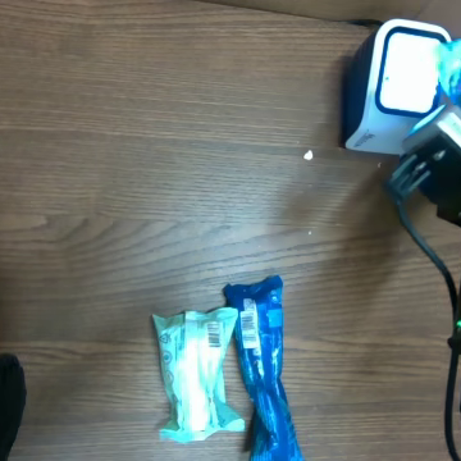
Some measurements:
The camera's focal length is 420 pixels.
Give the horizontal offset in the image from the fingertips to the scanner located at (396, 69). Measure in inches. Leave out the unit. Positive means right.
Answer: +6.4
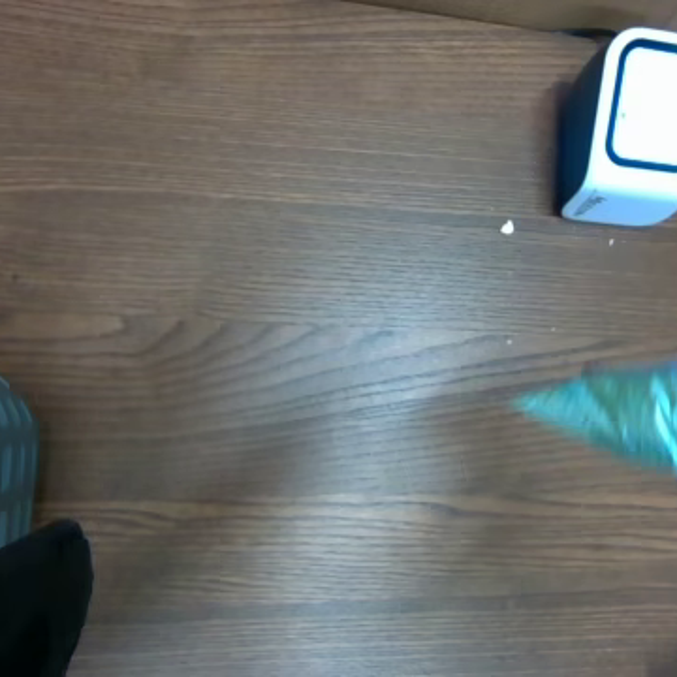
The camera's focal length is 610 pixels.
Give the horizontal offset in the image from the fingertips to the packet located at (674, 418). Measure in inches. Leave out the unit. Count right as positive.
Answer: +4.5
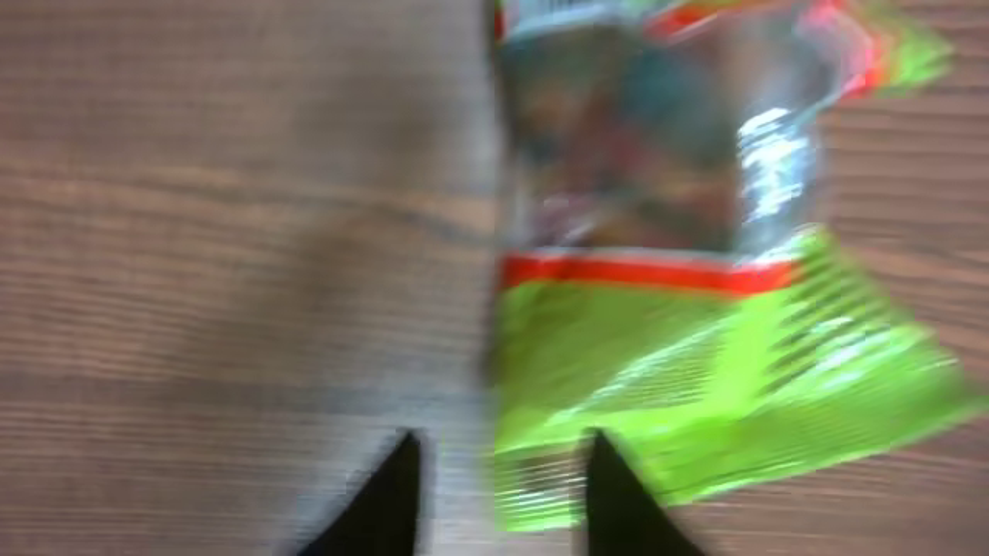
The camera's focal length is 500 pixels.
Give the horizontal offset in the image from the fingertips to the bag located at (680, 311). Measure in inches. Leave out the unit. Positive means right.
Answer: +2.1
